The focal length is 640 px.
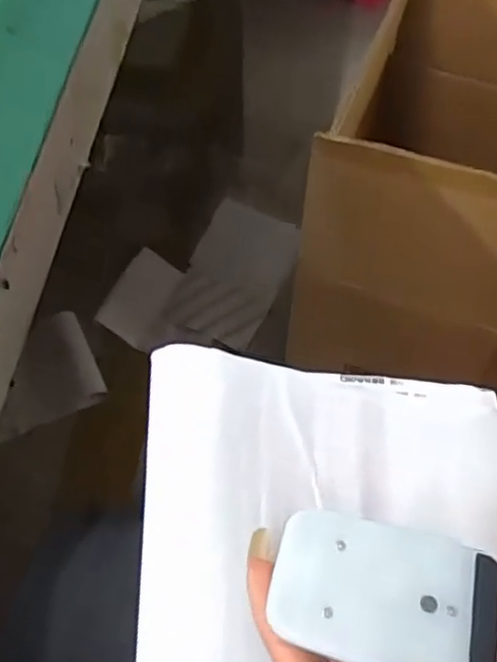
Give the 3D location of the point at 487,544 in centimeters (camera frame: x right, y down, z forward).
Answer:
(10.4, 9.4, 27.5)

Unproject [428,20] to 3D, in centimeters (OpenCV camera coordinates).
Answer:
(21.0, -36.1, 77.9)

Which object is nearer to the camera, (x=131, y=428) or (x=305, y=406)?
(x=305, y=406)

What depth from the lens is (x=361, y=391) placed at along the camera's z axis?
0.288 metres

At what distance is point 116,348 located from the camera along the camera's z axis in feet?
3.527

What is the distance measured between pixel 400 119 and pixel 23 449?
0.741 meters

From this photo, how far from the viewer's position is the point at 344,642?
0.181m

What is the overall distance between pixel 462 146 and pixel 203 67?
24.42 inches

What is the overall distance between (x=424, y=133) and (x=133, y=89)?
0.651 m

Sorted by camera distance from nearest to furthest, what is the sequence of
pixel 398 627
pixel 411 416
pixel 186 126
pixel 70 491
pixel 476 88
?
pixel 398 627
pixel 411 416
pixel 476 88
pixel 70 491
pixel 186 126

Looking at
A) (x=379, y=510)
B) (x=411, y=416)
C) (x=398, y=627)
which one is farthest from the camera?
(x=411, y=416)

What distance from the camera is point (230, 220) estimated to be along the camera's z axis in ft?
3.978

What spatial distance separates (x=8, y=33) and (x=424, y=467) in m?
0.305

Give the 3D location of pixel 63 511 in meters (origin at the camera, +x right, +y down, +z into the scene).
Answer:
(-0.288, 0.282, 0.984)

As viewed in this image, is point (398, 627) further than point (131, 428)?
No

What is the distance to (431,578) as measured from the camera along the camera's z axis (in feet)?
0.634

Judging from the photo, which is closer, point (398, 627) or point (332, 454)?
point (398, 627)

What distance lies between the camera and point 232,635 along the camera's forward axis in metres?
0.216

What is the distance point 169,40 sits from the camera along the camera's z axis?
4.244ft

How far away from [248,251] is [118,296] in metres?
0.262

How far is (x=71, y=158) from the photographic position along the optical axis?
35.1cm

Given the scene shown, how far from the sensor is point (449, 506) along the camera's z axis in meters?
0.278

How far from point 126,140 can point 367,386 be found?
117.0 centimetres
